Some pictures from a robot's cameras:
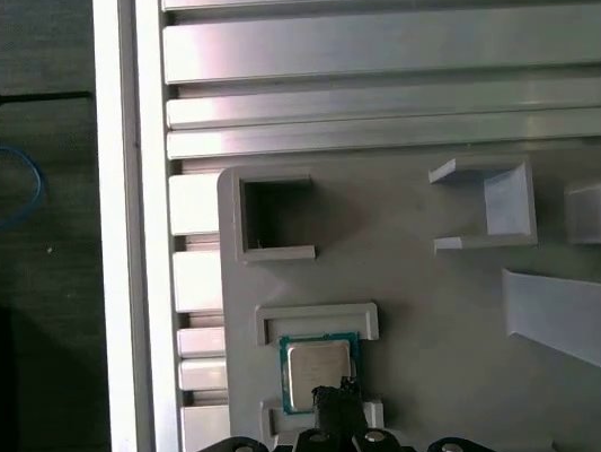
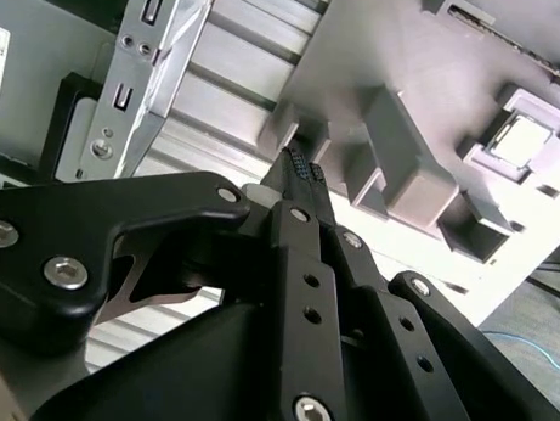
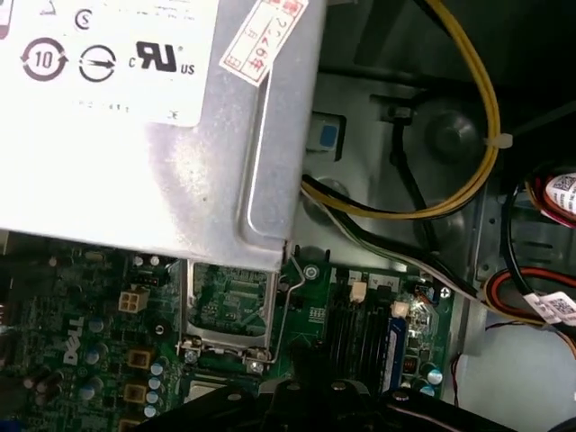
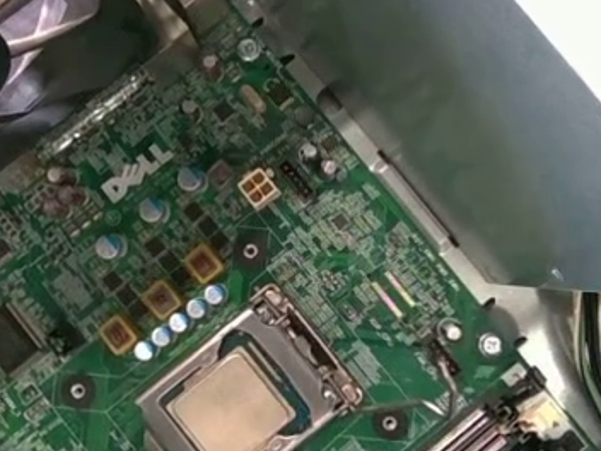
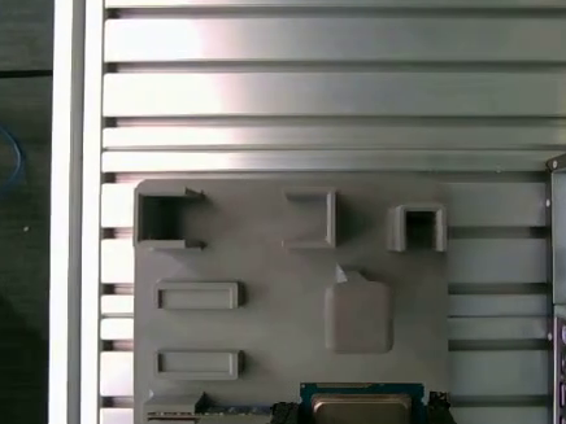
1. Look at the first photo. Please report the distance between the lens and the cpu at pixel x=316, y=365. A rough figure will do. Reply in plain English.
Around 21 centimetres.
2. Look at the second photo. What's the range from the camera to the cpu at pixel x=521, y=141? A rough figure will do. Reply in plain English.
Close to 36 centimetres.
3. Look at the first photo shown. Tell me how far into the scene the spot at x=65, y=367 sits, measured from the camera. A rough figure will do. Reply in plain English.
Roughly 108 centimetres from the viewpoint.
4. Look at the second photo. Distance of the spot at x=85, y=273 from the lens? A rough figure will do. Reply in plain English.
Around 7 centimetres.
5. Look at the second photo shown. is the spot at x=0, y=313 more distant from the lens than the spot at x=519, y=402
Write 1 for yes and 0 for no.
0
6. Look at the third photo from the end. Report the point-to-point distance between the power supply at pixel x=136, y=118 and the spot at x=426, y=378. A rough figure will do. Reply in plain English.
Around 19 centimetres, point to point.
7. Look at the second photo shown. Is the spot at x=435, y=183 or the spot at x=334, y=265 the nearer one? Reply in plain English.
The spot at x=334, y=265 is in front.
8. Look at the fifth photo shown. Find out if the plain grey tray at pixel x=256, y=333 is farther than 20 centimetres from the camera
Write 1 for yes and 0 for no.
1
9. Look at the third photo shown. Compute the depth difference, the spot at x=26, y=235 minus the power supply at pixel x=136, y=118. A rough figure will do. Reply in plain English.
It's 13 centimetres deeper.
